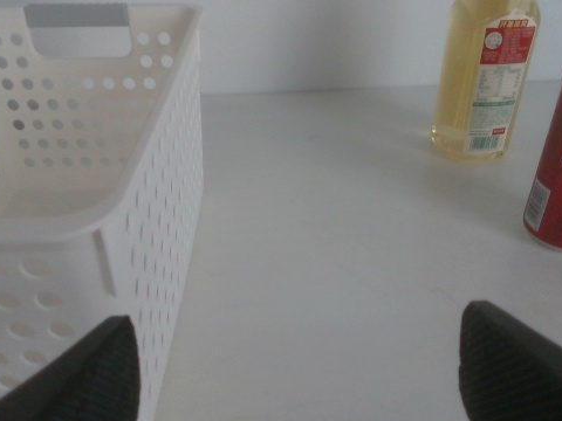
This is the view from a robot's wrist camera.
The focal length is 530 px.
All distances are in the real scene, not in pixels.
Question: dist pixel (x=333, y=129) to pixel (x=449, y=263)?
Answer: 221 mm

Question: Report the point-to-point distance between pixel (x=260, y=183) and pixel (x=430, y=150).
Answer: 166 mm

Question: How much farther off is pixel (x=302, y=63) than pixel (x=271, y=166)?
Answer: 126 mm

